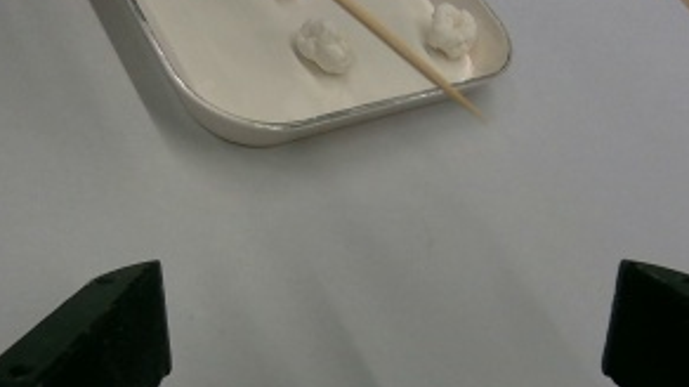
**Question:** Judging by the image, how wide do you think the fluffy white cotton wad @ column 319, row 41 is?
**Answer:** 13 mm

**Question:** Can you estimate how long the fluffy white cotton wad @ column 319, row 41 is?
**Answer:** 24 mm

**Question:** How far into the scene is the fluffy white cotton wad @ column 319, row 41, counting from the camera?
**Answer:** 185 mm

